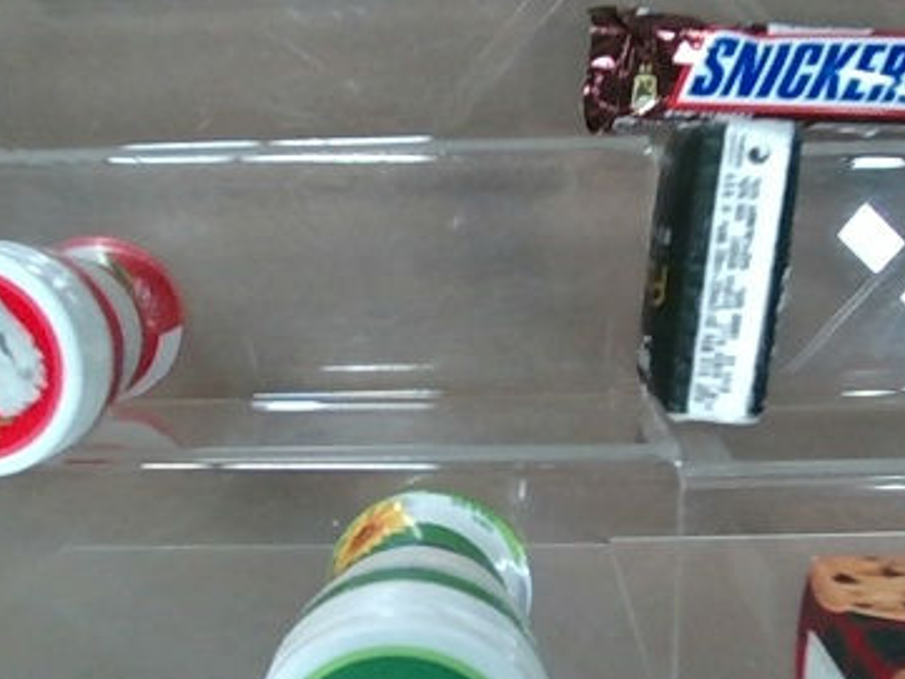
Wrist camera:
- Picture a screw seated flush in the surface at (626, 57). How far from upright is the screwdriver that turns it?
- 25 degrees.
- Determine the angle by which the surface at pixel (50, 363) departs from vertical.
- 88 degrees.
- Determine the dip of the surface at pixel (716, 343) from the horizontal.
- 5 degrees.
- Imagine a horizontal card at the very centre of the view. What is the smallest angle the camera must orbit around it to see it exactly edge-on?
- 82 degrees.
